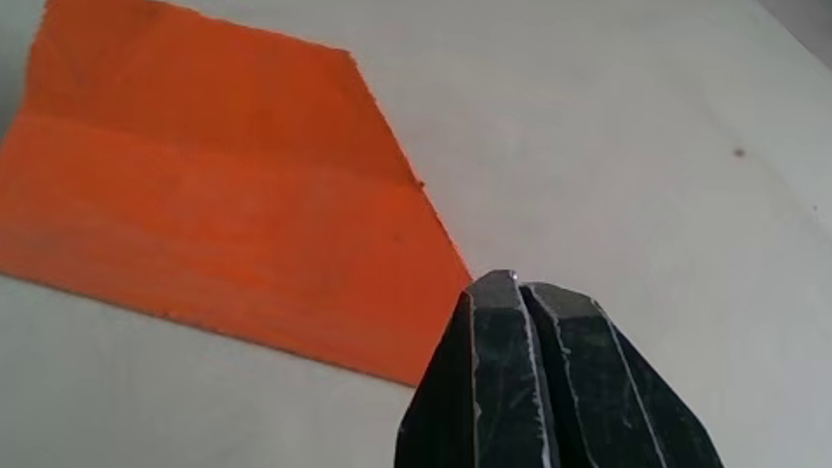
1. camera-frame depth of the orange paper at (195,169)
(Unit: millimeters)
176 mm.
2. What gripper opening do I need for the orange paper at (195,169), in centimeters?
7.4 cm.
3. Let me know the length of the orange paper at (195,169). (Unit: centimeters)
11.4 cm.
